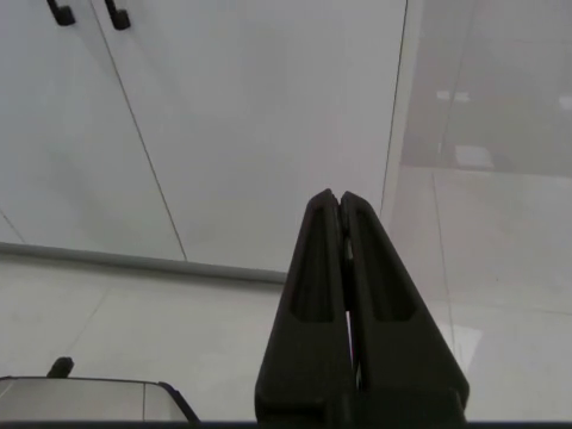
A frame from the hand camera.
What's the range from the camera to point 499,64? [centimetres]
92.8 cm from the camera.
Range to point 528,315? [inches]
The camera is 29.6 in from point 528,315.
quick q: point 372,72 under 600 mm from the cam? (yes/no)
yes
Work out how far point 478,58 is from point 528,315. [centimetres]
~61.0 cm
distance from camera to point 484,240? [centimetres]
I'd say 89.2 cm.
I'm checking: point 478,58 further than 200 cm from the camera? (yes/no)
no
